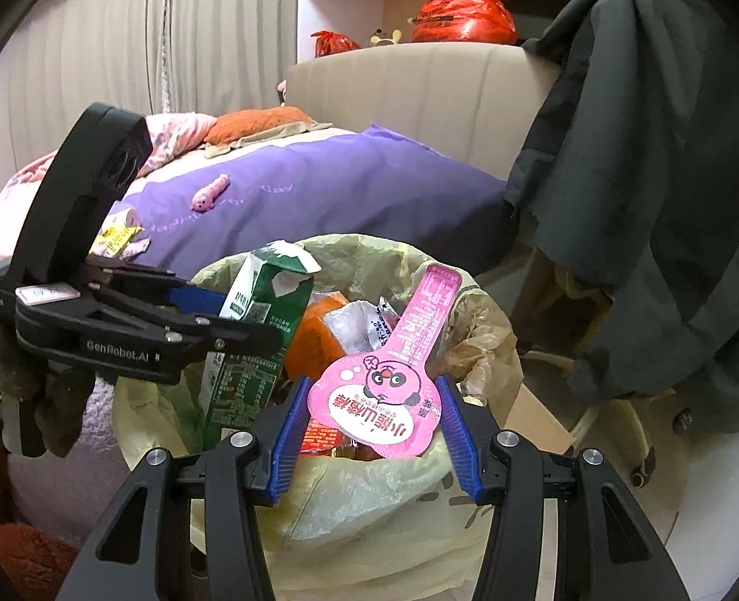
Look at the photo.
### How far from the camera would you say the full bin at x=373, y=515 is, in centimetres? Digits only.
8.3

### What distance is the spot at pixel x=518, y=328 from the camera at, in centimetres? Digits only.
92.4

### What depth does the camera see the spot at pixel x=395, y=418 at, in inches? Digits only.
4.2

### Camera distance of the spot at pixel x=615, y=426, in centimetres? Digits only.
55.7

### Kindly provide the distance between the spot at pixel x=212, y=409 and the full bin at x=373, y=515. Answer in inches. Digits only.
4.7

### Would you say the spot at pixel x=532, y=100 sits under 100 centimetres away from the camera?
yes

